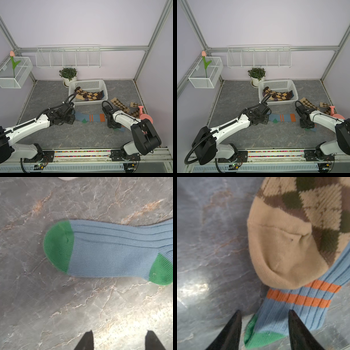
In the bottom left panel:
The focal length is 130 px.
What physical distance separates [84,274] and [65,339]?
0.089 meters

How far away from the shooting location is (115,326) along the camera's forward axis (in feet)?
0.617

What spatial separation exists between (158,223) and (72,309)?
17.5 centimetres

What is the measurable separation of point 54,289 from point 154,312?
0.149 metres

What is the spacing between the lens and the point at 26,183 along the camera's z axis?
0.688 feet

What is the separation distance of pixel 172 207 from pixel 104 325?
20.0 cm

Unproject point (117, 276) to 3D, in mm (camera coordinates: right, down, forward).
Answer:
(46, 19, 190)

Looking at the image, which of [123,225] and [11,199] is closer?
[123,225]

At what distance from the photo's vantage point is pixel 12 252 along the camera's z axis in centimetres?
20.9

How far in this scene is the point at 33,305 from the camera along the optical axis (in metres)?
0.203

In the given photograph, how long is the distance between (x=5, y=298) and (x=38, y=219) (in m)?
0.110

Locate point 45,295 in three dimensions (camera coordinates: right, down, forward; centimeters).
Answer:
(-5.4, 4.2, 20.2)

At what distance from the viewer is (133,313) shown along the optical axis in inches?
7.29

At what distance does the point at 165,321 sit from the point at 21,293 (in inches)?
8.34

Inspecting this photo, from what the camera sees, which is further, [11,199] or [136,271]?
[11,199]

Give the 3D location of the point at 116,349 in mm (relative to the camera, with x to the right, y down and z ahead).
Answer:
(45, 118, 187)

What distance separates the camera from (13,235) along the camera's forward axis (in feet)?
0.687

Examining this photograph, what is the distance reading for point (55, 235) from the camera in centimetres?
20.1

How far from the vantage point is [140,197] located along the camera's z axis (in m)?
0.190

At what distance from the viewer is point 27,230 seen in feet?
0.681
